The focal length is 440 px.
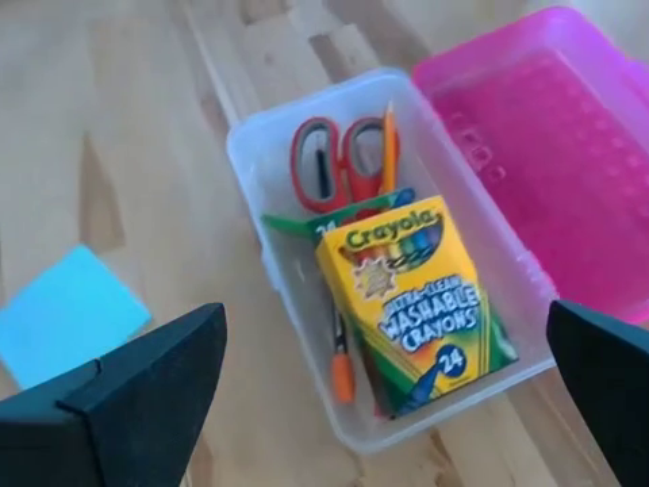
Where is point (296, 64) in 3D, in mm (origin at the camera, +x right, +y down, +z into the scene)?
(-23, -150, 369)

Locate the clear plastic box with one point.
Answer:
(383,257)

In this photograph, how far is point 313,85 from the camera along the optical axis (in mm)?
357

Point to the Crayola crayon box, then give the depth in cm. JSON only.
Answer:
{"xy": [414, 305], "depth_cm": 21.4}

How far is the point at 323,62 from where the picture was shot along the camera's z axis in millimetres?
367

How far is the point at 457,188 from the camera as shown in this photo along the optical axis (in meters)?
0.268

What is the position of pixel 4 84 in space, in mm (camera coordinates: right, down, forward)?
(-279, -139, 398)

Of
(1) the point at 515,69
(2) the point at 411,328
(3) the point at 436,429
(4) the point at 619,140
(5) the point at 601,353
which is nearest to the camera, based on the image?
(5) the point at 601,353

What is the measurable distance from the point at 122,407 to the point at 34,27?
1.618 feet

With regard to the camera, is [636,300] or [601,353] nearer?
[601,353]

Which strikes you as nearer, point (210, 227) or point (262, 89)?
point (210, 227)

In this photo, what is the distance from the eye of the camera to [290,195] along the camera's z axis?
1.030ft

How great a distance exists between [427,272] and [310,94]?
19.9 cm

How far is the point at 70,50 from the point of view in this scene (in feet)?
1.342

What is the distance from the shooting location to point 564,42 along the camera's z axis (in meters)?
0.318

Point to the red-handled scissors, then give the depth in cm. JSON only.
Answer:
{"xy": [333, 154], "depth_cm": 29.4}

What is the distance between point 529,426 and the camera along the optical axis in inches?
9.11

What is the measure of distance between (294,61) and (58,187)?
0.209m

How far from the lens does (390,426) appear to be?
0.236 meters

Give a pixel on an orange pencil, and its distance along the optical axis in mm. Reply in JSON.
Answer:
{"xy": [387, 142], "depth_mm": 283}

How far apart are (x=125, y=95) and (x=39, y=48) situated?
0.116m
